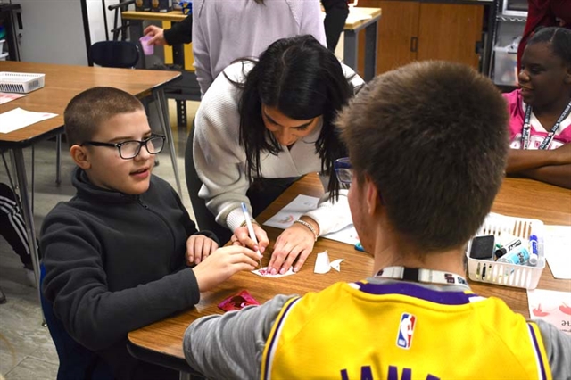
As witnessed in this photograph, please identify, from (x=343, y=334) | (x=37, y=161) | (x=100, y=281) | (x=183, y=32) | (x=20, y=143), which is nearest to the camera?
(x=343, y=334)

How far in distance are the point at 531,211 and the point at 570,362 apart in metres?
1.05

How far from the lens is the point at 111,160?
1.48 meters

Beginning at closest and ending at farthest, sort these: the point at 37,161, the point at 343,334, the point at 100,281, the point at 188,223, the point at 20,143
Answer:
1. the point at 343,334
2. the point at 100,281
3. the point at 188,223
4. the point at 20,143
5. the point at 37,161

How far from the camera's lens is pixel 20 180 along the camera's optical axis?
253 centimetres

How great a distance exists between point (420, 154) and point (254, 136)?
37.4 inches

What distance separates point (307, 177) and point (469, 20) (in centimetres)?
401

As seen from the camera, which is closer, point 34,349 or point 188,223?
point 188,223

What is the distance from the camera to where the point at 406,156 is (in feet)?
2.54

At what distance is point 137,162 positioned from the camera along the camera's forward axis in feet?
4.91

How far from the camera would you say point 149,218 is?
152 centimetres

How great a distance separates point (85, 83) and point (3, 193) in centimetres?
83

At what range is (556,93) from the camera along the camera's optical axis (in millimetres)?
2070

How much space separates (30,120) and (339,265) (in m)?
1.79

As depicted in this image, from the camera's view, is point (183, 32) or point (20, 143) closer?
point (20, 143)

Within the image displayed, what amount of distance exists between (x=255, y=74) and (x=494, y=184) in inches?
35.2

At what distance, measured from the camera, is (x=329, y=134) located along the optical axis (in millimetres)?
1705

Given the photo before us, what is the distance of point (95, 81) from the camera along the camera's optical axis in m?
3.41

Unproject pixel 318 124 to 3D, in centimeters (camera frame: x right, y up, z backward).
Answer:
(9, 17, -168)

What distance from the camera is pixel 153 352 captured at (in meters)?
1.21

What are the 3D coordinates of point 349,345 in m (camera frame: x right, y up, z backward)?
(0.08, -0.19, -0.78)

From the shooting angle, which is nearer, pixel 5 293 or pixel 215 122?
pixel 215 122

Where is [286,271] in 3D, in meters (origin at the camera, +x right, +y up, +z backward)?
(0.00, -0.19, -1.48)
